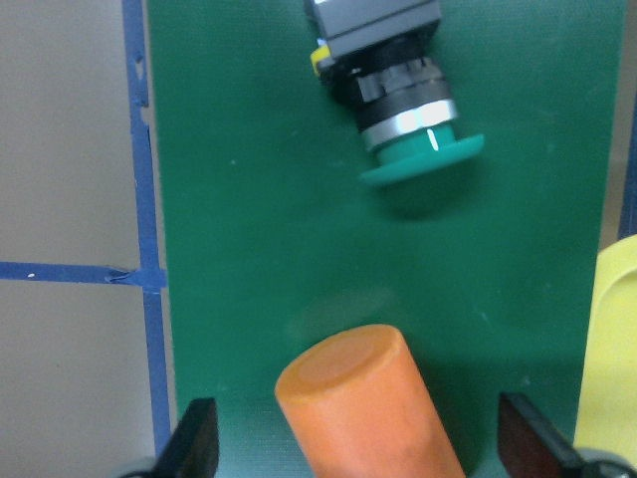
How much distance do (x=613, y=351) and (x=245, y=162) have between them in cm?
20.1

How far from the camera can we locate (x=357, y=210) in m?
0.158

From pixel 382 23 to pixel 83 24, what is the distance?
0.565ft

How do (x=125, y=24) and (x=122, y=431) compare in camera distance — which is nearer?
(x=125, y=24)

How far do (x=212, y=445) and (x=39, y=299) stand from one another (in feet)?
0.562

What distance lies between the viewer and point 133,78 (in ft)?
0.739

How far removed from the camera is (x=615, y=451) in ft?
0.777

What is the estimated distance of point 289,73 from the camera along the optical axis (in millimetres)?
151

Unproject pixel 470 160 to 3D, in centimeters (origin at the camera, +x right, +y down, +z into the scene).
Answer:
(4.8, -2.5, 15.1)

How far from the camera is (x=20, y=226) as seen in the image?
0.807 feet

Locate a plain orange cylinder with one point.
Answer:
(364,398)

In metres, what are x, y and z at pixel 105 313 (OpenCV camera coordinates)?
(-0.120, 0.042, 0.252)

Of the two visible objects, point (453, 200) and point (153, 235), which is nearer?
point (453, 200)

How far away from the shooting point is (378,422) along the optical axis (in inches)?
5.18

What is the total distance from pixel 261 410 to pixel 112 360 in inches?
4.92

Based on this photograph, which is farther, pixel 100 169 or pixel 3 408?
pixel 3 408

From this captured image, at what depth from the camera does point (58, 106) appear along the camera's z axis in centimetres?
23.1

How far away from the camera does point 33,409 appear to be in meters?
0.269
